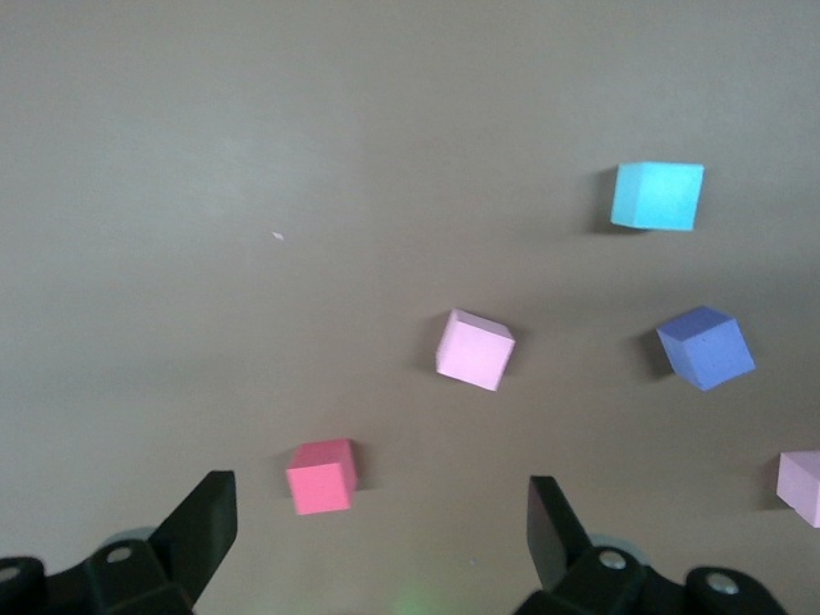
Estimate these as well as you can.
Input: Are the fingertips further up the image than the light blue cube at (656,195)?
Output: no
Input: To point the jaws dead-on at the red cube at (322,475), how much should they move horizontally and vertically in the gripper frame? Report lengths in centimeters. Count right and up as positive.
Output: [-9.3, -15.4]
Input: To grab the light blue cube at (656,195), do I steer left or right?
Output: right
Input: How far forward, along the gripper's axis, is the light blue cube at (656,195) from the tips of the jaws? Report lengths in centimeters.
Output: 32.2
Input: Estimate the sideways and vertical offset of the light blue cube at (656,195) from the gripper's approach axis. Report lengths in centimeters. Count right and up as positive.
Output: [24.1, 14.7]
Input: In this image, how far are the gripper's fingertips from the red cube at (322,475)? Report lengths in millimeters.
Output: 420
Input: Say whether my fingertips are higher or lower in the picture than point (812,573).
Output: higher
